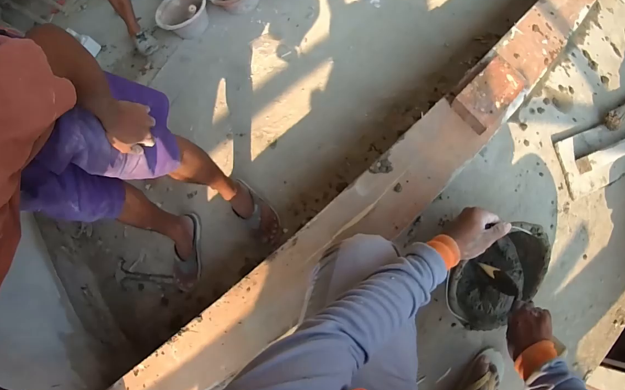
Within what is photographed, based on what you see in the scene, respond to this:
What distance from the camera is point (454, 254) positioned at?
466 mm

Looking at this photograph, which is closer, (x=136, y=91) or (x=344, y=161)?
(x=136, y=91)

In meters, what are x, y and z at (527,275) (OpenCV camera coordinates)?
(0.456, 0.172, 0.598)

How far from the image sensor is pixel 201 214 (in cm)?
116.0

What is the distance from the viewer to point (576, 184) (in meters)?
0.699

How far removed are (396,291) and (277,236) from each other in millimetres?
718

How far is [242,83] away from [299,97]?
0.252 m

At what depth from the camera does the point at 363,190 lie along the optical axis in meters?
0.695

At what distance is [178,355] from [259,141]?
788mm

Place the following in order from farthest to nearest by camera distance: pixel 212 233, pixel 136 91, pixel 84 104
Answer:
pixel 212 233 → pixel 136 91 → pixel 84 104

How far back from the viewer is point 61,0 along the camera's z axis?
5.628 feet

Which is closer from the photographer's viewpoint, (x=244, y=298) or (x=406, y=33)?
(x=244, y=298)

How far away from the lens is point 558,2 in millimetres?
736

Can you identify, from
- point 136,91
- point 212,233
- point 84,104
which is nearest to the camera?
point 84,104

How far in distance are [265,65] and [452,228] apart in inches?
41.33

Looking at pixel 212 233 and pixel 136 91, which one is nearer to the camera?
pixel 136 91

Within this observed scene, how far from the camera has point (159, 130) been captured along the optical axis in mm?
733

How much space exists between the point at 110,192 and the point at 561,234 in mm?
1139

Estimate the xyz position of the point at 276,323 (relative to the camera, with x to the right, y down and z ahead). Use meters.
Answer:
(-0.072, 0.264, 0.660)

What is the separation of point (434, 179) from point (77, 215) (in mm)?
814

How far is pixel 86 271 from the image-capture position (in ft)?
3.809

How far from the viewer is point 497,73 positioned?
659 mm

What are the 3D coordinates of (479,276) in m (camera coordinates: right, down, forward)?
(0.341, 0.169, 0.620)
